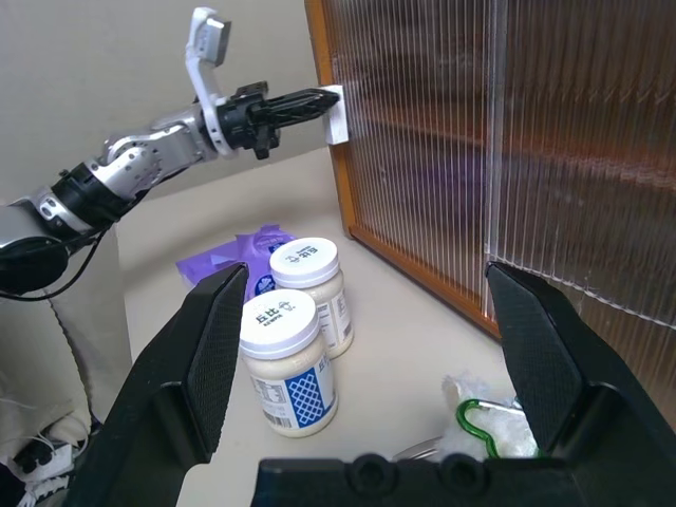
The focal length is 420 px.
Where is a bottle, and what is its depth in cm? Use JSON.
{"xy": [282, 345], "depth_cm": 25.8}
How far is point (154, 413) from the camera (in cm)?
6.5
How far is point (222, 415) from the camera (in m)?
0.084
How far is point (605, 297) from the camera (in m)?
0.246
